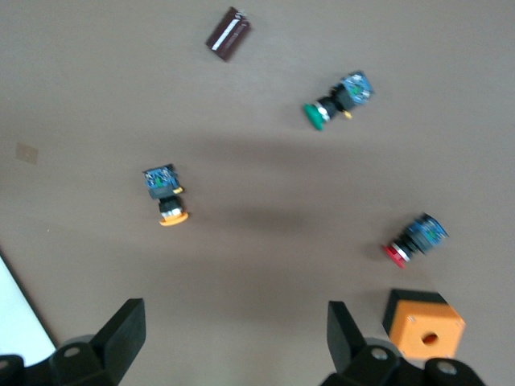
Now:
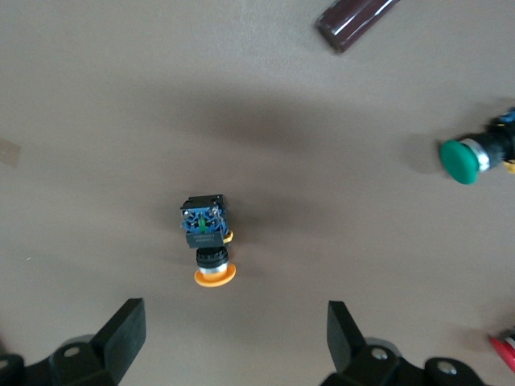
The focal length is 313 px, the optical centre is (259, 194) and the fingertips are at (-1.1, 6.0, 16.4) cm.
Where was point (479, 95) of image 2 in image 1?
[320, 73]
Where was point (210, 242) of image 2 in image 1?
[165, 193]
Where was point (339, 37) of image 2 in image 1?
[218, 51]
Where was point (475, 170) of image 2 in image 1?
[321, 119]
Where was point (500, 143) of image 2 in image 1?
[332, 101]
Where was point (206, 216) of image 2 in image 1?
[159, 175]
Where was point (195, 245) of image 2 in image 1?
[156, 197]
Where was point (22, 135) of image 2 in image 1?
[39, 141]
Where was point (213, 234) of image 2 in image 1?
[166, 187]
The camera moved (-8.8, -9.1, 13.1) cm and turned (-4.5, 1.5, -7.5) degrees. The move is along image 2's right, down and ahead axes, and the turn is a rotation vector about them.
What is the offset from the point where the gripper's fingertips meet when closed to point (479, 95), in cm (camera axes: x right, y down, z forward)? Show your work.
In image 1: (320, 73)
Lens distortion: small
Corrected for the turn = (320, 73) rotated by (4.5, -1.5, 7.5) degrees = (331, 53)
Shift in x = 331 - 479 = -148 px
Pixels from centre = 331 - 259 = 72 px
Depth = (focal length * move right - pixels from centre * move ahead) / shift = (313 * (-8.8) - 72 * 13.1) / (-148) = (-2754.4 - 943.2) / (-148) = -3697.6 / (-148) = 25.0 cm
Right of the camera: about 17.9 cm
Down from the camera: about -8.0 cm
From the fingertips = (right, down, depth) - fingertips = (17.9, -8.0, 25.0) - (-1.1, 6.0, 16.4) = (19.0, -14.0, 8.6) cm
Is that point where the fingertips would close? no
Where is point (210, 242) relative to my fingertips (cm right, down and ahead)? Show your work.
In image 1: (165, 193)
Lens distortion: small
Corrected for the turn = (165, 193) rotated by (4.5, -1.5, 7.5) degrees = (158, 155)
Shift in y = 155 - 242 = -87 px
Pixels from centre = 155 - 194 = -39 px
Depth = (focal length * move down - pixels from centre * move ahead) / shift = (313 * (-9.1) - (-39) * 13.1) / (-87) = (-2848.3 - (-510.9)) / (-87) = -2337.4 / (-87) = 26.9 cm
Right of the camera = (x - centre x) * depth / focal length = (210 - 259) * 26.9 / 313 = -4.2 cm
Down from the camera = (y - centre y) * depth / focal length = (242 - 194) * 26.9 / 313 = 4.1 cm
From the fingertips = (right, down, depth) - fingertips = (-4.2, 4.1, 26.9) - (-1.1, 6.0, 16.4) = (-3.1, -1.9, 10.5) cm
Is that point where the fingertips would close? no
